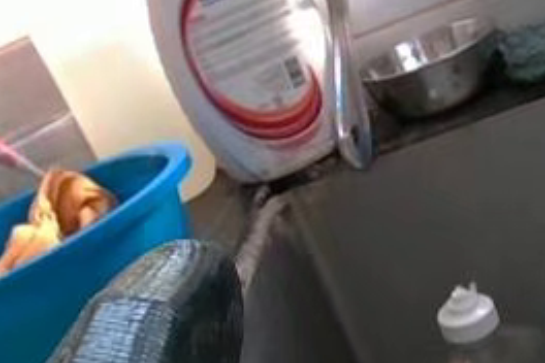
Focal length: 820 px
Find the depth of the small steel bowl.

Approx. 459 mm

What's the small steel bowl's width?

Approx. 73 mm

